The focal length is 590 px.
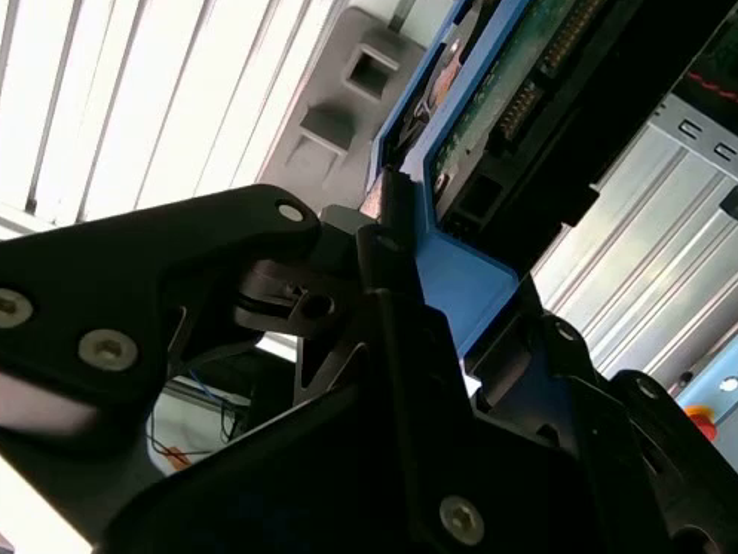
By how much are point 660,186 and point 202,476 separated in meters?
0.468

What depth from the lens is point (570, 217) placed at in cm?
12.2

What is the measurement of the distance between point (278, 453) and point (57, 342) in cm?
2.9

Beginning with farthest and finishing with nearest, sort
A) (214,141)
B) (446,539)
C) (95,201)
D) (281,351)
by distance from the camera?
(281,351)
(95,201)
(214,141)
(446,539)

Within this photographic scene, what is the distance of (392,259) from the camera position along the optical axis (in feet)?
0.366

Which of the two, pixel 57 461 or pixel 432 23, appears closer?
pixel 57 461

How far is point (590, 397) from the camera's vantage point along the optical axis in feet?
0.323

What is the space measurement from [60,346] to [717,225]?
20.16 inches

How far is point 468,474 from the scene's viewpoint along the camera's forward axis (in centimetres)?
7.2

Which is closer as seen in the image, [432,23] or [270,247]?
[270,247]

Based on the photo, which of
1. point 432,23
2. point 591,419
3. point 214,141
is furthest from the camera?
point 214,141

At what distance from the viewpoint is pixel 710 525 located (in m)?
0.096

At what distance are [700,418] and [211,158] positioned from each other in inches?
18.68

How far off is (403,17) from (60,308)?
0.379 meters

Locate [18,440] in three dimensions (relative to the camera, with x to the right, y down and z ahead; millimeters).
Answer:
(-41, 19, 70)

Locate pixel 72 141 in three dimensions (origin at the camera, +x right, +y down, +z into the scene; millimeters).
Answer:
(-228, -104, 464)

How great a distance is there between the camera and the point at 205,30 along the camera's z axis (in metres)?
0.415

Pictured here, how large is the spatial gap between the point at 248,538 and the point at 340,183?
409mm

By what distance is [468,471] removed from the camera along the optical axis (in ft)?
0.237

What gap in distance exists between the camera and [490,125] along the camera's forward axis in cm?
12.3

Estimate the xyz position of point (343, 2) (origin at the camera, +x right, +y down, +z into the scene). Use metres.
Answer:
(-0.017, -0.187, 0.400)

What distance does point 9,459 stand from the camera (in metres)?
0.068

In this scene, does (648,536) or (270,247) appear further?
(270,247)
